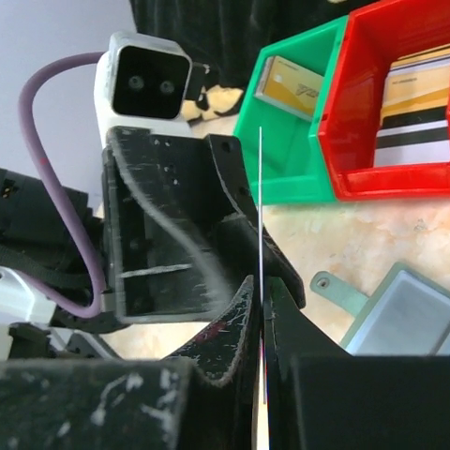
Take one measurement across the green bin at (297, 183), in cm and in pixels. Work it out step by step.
True size ≈ 18.4 cm
Opposite edges: (282, 203), (293, 36)
Apparent size = sqrt((293 - 282)^2 + (203 - 36)^2) = 167 px
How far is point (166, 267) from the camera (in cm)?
19.7
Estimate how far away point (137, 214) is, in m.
0.211
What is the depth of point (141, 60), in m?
0.222
